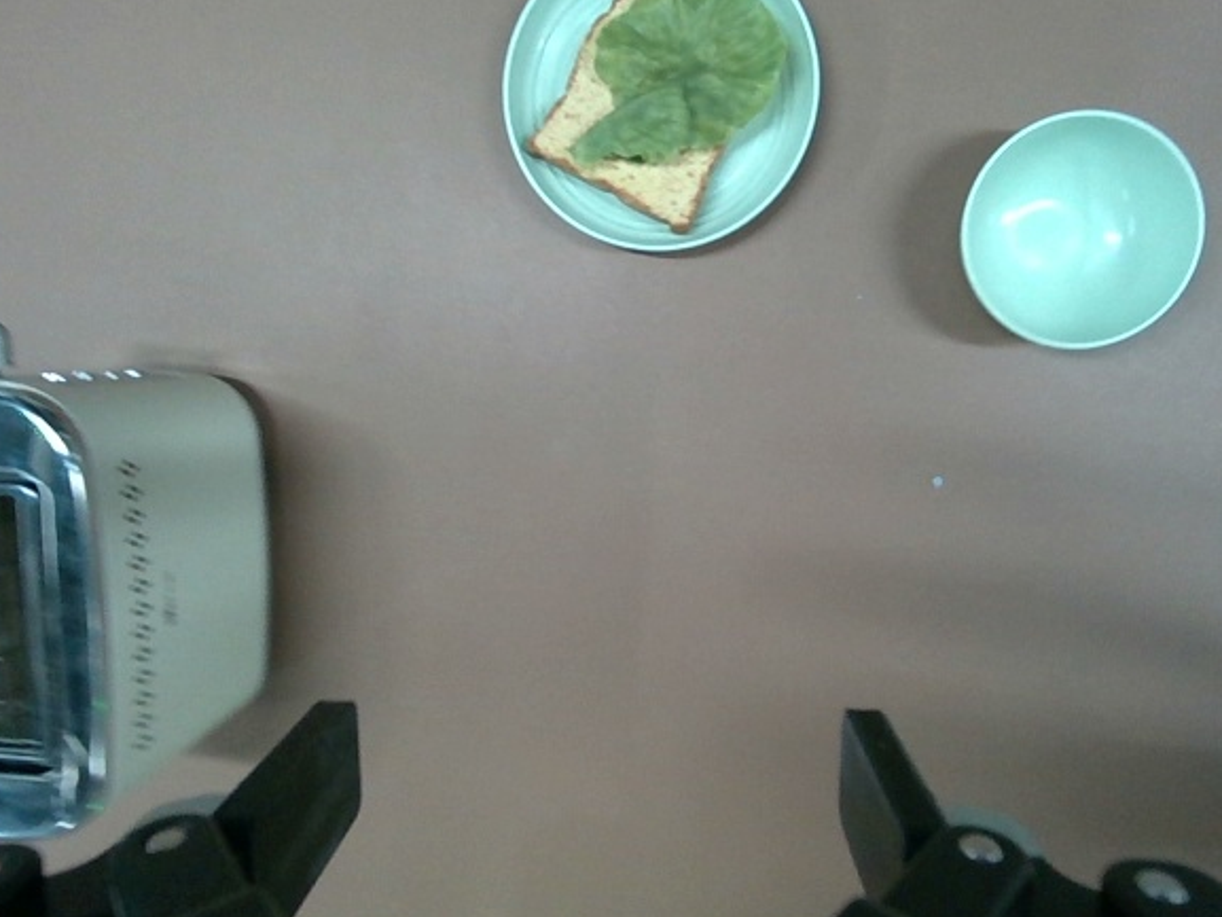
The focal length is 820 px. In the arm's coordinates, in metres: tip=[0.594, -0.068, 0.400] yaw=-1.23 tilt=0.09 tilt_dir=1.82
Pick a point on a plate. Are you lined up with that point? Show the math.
Plate: pixel (771, 134)
Spot straight below the gripper: (692, 487)
Gap right in the picture ≈ 0.056 m
Gap up in the picture ≈ 0.227 m
Picture right, in the arm's axes = (cos(yaw), sin(yaw)) = (cos(-1.23), sin(-1.23)) = (0.334, -0.942)
Picture up, in the arm's axes = (-sin(yaw), cos(yaw)) = (0.942, 0.334)
Move = gap right * picture right + gap up * picture up = 0.056 * (0.334, -0.942) + 0.227 * (0.942, 0.334) = (0.233, 0.023) m
New position = tip + move = (0.594, -0.068) + (0.233, 0.023) = (0.827, -0.045) m
Distance to move = sqrt(0.233^2 + 0.023^2) = 0.234 m
Lined up (within 0.02 m)? 0.234 >= 0.02, so no
